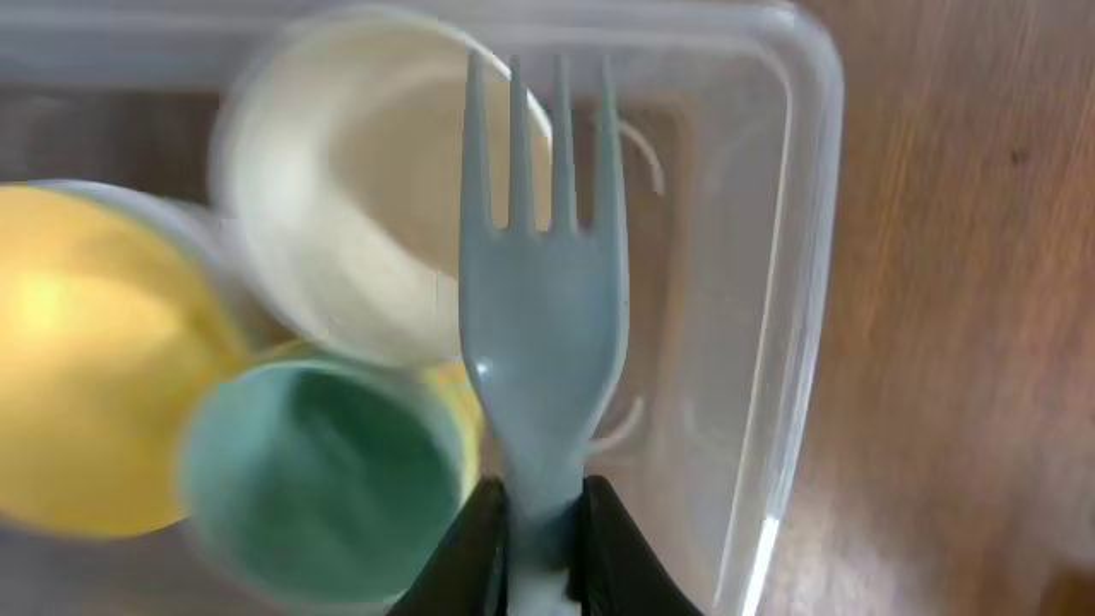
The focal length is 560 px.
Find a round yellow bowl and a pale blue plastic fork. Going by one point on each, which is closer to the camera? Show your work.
Round yellow bowl: pixel (124, 341), depth ≈ 22.2 cm
Pale blue plastic fork: pixel (541, 279), depth ≈ 8.6 cm
Depths: 8.6 < 22.2
Answer: pale blue plastic fork
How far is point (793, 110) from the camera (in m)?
0.21
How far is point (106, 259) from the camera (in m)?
0.20
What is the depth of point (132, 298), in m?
0.22
